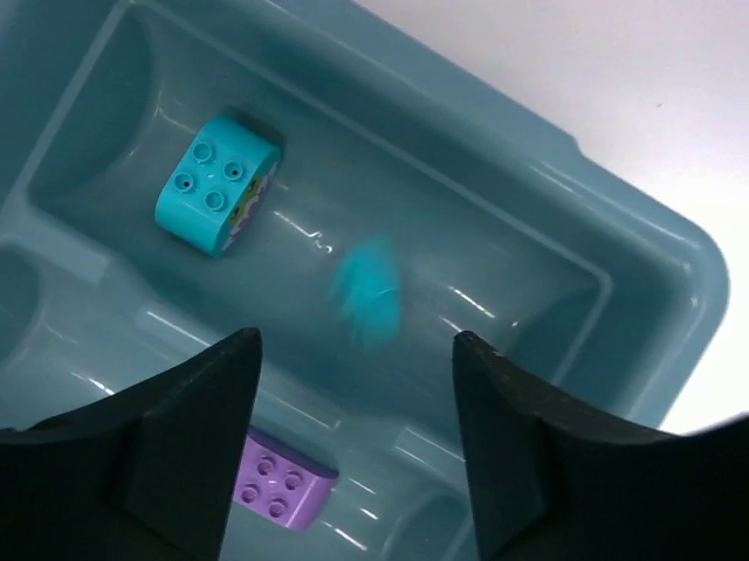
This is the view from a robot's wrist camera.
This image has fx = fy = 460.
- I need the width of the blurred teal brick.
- 3cm
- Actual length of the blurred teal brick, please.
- 5cm
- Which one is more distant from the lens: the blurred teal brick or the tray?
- the blurred teal brick
